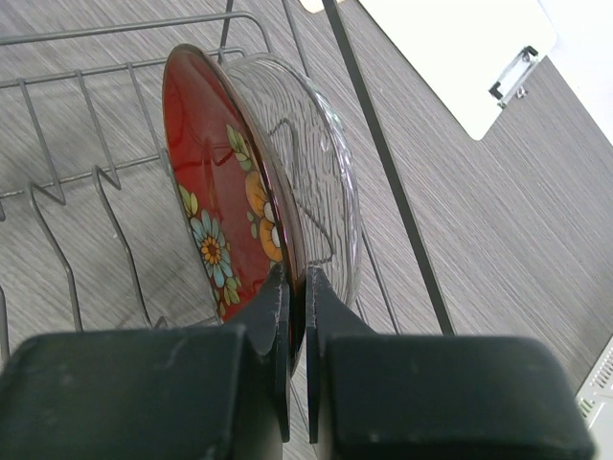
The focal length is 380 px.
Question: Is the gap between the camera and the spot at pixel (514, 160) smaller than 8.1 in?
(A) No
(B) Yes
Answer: A

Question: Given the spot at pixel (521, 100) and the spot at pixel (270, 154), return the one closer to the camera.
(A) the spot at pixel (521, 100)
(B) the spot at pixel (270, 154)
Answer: B

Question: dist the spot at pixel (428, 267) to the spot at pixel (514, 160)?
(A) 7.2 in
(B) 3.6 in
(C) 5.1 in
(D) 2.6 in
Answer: A

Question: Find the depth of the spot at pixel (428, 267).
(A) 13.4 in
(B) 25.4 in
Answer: A

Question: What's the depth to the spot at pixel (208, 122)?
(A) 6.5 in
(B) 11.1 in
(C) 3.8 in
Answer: A

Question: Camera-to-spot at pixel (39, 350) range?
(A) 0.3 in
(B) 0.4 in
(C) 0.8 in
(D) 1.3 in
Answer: D

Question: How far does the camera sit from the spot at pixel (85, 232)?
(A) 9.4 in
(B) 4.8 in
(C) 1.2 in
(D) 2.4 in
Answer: A

